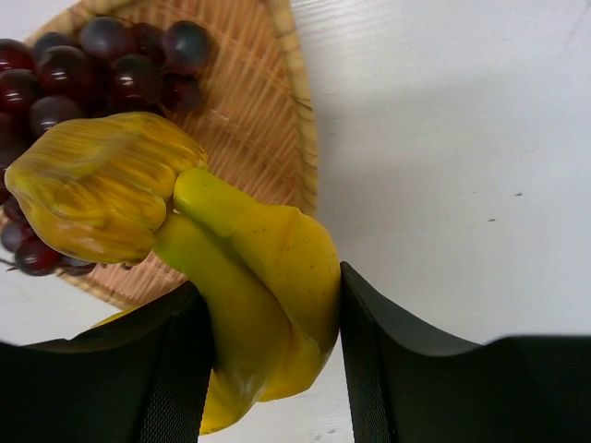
Give the depth of the grapes near <93, 75> relative to the camera.
approx. 13.6 cm

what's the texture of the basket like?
woven, with thin tan strips

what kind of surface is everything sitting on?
it's a plain white surface with a few small dark marks on it.

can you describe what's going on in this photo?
a black gripper is around a bunch of yellow bananas, right up close to the camera. behind it there's a woven basket with dark red grapes and another shiny yellow item in or over it. the rest of the view is mostly a plain white surface with a few dark specks.

